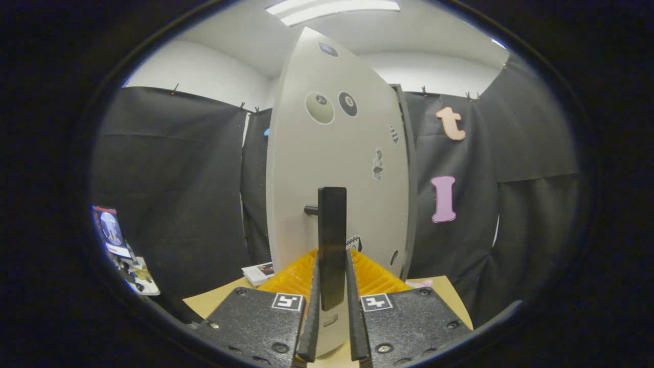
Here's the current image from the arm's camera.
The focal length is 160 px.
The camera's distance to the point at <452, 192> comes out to 0.752 m.
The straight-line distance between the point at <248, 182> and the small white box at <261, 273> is 0.721 m.
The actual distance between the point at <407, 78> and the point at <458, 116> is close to 0.582 m.
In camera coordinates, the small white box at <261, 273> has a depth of 0.668 m.
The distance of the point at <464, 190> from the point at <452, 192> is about 0.090 m.
